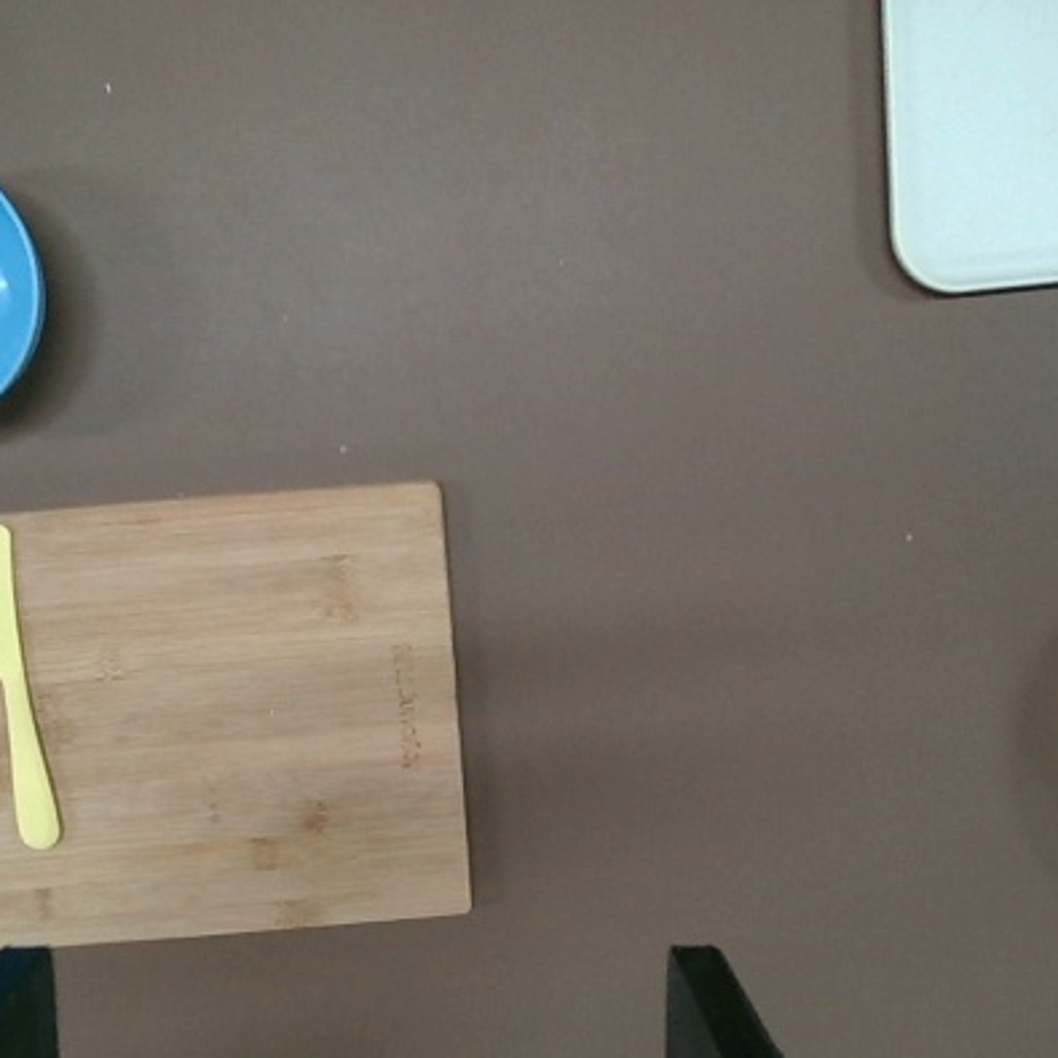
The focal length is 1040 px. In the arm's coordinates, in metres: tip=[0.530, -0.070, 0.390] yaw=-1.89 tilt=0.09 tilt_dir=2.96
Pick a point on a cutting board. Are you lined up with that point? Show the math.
Cutting board: pixel (245, 665)
Going straight down, the gripper lands at: (400, 568)
Offset right in the image: about -0.084 m
Offset up in the image: about -0.050 m
Image right, in the arm's axes = (cos(yaw), sin(yaw)) = (cos(-1.89), sin(-1.89)) = (-0.314, -0.949)
Image up, in the arm's axes = (-sin(yaw), cos(yaw)) = (0.949, -0.314)
Move = offset right * image right + offset up * image up = -0.084 * (-0.314, -0.949) + (-0.050) * (0.949, -0.314) = (-0.021, 0.095) m
Goal = tip + move = (0.530, -0.070) + (-0.021, 0.095) = (0.509, 0.025) m
Length of the move = sqrt((-0.021)^2 + 0.095^2) = 0.097 m
Lined up (within 0.02 m)? 0.097 >= 0.02, so no
